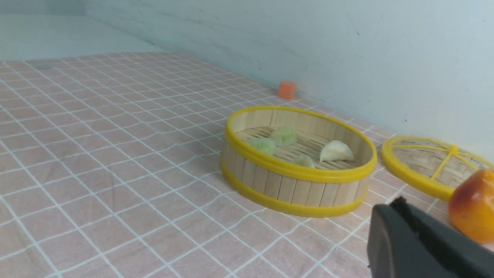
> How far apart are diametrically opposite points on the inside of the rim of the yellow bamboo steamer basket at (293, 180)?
20.2 cm
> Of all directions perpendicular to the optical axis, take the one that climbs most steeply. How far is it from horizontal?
66°
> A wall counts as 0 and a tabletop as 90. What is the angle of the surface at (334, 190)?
2°
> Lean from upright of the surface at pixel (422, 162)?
86°
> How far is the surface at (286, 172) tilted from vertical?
9°
